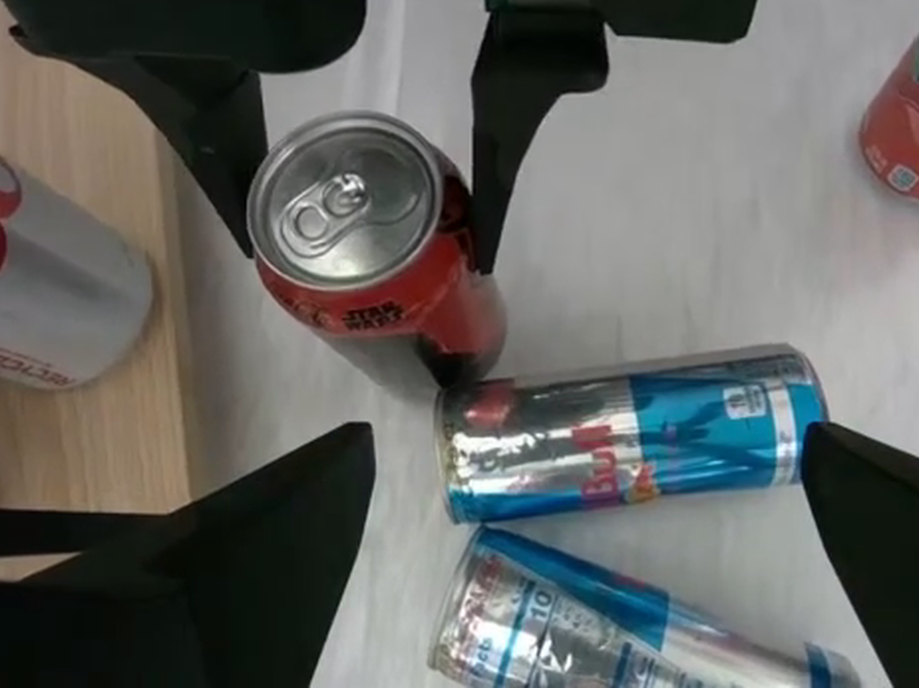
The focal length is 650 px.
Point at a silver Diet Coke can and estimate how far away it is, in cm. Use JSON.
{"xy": [14, 281], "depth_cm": 18.4}
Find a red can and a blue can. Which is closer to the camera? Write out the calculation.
Red can: at (361, 203), depth ≈ 16.9 cm
Blue can: at (621, 436), depth ≈ 21.9 cm
Depths: 16.9 < 21.9
Closer to the camera: red can
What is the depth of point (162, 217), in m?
0.266
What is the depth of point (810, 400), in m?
0.219
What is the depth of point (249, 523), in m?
0.069
